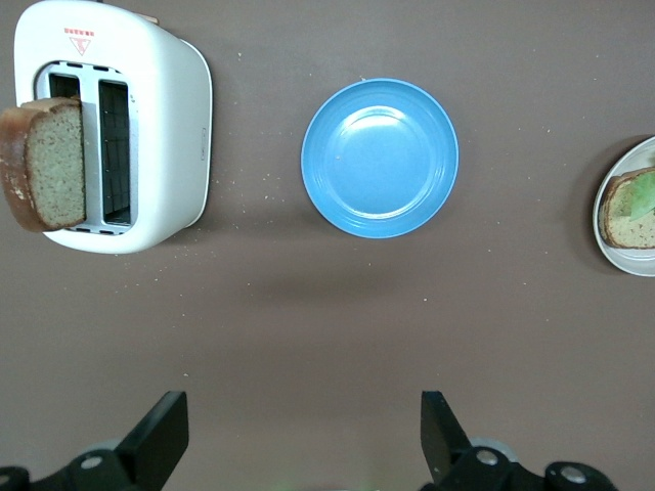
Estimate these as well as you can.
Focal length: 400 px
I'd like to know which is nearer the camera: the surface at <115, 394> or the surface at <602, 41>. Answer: The surface at <602, 41>
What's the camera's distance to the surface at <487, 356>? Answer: 610 mm
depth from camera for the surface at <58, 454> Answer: 641 mm
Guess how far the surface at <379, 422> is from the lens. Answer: 639 mm
